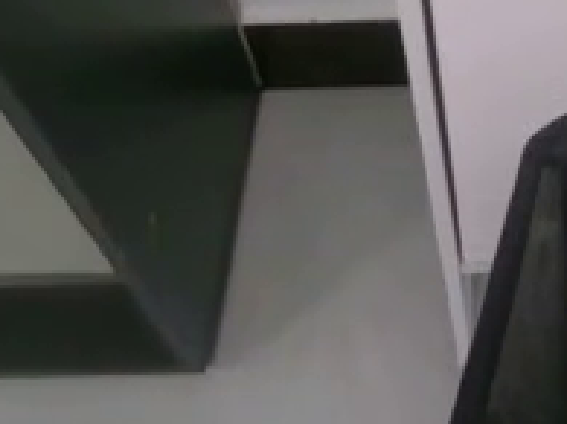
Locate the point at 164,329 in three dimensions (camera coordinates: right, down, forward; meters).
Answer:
(-0.065, 0.068, 0.583)

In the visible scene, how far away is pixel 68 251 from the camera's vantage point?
52.6cm

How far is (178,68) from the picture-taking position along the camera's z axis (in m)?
0.602

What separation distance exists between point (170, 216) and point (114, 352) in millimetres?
114

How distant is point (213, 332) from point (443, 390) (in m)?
0.156

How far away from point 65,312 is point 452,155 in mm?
333

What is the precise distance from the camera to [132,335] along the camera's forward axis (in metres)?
0.645

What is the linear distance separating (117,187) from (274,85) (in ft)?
0.863

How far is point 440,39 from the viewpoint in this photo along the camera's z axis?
14.37 inches

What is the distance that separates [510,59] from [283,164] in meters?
0.363

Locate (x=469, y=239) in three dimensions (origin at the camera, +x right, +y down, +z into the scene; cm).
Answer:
(9.4, 1.4, 47.3)

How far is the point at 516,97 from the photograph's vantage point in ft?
1.262

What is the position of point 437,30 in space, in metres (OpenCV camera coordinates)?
(0.059, -0.070, 0.361)

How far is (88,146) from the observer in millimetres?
491

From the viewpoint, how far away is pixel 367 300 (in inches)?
25.20

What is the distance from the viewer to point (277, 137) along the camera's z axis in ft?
2.413

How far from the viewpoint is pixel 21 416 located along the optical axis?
0.655m
